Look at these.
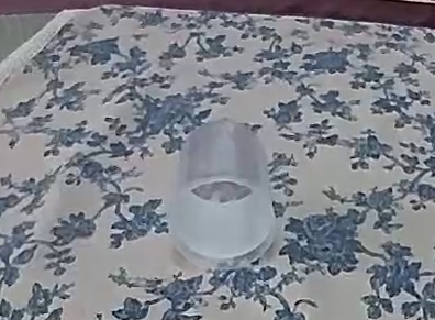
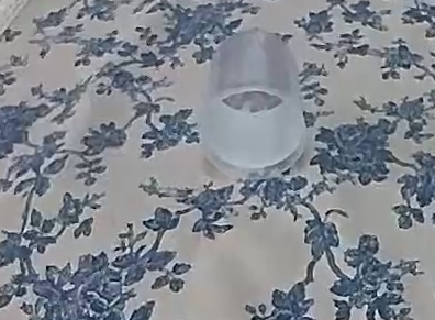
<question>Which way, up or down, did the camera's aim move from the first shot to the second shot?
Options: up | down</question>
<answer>down</answer>
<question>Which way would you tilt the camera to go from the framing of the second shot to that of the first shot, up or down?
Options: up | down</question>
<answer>up</answer>
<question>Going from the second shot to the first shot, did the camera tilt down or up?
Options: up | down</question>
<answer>up</answer>
